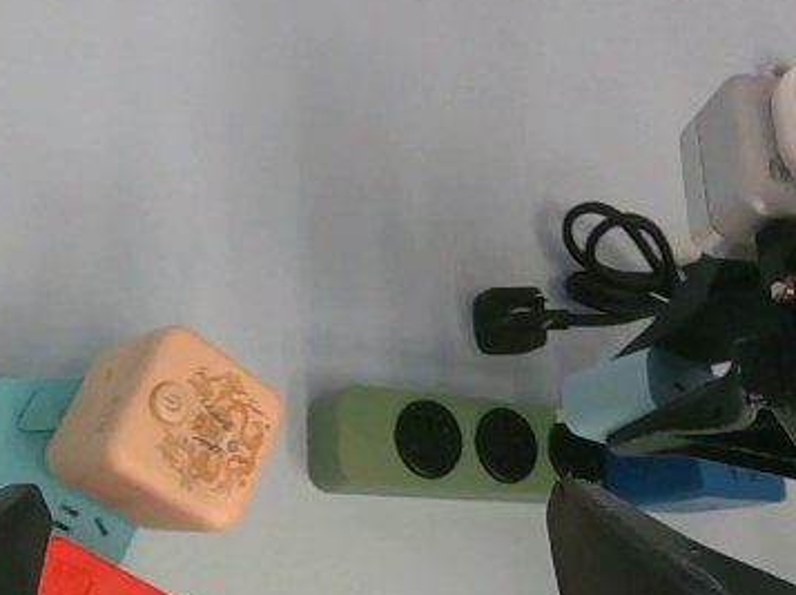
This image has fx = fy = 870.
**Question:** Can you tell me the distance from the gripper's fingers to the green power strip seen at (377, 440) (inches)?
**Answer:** The gap is 9.8 in.

